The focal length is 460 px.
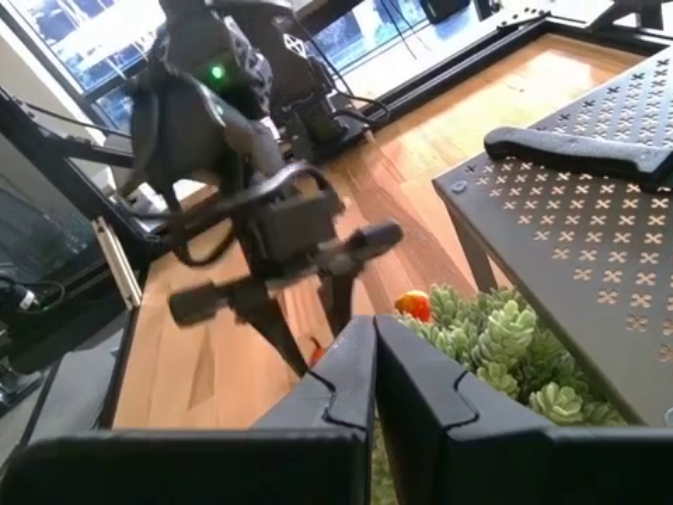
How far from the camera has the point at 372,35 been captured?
11.040ft

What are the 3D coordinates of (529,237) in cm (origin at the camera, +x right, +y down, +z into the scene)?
(9.5, -0.7, 22.3)

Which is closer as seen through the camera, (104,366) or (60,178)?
(60,178)

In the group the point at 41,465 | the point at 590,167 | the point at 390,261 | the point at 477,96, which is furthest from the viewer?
the point at 477,96

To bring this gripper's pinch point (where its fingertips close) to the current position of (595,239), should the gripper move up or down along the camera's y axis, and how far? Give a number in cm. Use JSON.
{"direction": "up", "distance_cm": 2.5}

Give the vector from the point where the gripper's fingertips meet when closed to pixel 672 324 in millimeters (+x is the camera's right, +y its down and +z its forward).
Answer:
(110, 7, 53)

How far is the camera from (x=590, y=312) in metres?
0.18

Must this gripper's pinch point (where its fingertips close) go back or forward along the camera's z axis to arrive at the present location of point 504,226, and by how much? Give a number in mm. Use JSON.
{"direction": "forward", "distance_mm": 128}

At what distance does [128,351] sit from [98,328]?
3.536 ft

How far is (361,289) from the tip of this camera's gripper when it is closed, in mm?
356

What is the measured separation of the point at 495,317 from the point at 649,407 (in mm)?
59

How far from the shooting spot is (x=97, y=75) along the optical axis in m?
3.30

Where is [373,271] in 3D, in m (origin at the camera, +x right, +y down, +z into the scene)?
(0.039, 0.020, 0.475)

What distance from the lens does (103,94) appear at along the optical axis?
3.36 metres

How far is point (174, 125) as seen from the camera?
27.5 centimetres

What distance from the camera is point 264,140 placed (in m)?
0.35

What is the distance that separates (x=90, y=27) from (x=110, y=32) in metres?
0.12

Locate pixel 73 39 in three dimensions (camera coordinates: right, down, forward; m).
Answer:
(-1.840, -1.487, 3.152)

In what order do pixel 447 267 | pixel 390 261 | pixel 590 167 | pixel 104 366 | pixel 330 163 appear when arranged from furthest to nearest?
pixel 104 366 > pixel 330 163 > pixel 390 261 > pixel 447 267 > pixel 590 167

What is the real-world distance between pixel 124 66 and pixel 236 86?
3578mm

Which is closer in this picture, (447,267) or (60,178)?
(447,267)

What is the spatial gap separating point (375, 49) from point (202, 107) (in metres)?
3.47

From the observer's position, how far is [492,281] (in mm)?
348

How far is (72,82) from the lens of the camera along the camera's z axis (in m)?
3.25

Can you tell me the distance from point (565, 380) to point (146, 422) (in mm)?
426

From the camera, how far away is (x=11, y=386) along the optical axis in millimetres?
2465

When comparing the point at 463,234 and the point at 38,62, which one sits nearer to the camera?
the point at 463,234
